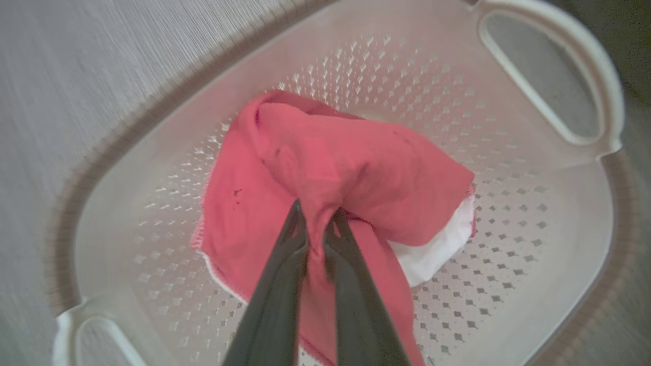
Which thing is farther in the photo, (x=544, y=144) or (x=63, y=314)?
(x=544, y=144)

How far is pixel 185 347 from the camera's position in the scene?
0.567 feet

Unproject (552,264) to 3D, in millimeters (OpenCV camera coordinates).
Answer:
(150, 58, 156)

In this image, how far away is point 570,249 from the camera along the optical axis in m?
0.15

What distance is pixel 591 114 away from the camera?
29.6cm

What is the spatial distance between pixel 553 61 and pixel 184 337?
1.617 feet

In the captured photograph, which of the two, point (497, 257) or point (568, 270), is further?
point (497, 257)

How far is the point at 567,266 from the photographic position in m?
0.15

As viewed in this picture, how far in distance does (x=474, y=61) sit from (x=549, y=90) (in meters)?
0.24

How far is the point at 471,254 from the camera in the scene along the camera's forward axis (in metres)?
0.21

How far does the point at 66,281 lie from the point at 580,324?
10.80 inches

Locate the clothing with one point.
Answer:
(366, 168)

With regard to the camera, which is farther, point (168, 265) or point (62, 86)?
point (62, 86)

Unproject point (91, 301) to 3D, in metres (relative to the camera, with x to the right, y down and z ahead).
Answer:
(-0.127, 0.070, 0.131)

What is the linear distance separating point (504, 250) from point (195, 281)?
256 mm

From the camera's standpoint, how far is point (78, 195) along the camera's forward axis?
0.379ft

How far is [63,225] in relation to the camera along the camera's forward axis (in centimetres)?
11.7

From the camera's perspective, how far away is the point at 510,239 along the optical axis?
7.46 inches
